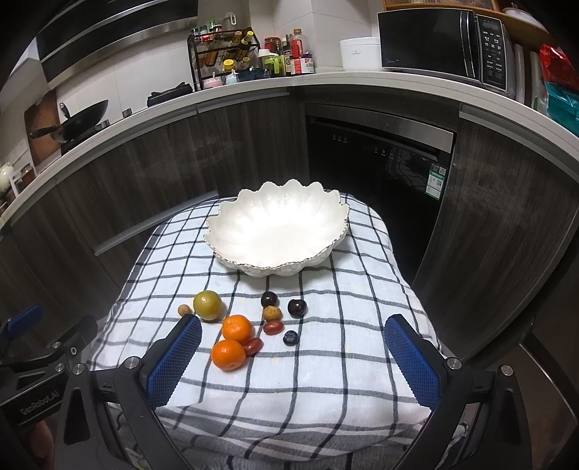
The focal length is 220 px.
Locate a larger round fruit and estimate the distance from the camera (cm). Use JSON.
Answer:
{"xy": [207, 306], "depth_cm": 31.4}

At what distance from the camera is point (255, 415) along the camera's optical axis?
8.44 inches

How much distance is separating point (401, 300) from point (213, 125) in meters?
0.760

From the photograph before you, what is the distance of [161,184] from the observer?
2.211 ft

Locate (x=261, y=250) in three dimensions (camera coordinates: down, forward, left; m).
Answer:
(0.000, 0.445, 0.063)

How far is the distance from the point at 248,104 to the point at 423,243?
0.742 meters

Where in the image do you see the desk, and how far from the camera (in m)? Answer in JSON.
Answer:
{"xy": [326, 362], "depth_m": 0.267}

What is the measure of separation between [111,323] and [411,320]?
0.544m

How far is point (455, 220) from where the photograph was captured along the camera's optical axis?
428 millimetres

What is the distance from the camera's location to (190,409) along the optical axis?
0.675 ft

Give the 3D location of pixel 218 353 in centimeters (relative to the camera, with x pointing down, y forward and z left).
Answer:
(13.3, 25.2, 9.5)

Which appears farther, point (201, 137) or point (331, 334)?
point (201, 137)

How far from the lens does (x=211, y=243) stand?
0.394 metres

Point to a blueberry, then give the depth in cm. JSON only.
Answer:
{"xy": [290, 338], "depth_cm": 29.1}

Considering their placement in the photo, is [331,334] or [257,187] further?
[257,187]

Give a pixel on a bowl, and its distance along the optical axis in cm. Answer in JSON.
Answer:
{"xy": [277, 231], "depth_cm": 48.4}

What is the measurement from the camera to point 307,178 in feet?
3.192

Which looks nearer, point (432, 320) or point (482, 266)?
point (482, 266)

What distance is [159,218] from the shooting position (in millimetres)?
730

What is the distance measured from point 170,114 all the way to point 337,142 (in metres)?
0.576

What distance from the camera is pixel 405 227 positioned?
1.974 feet
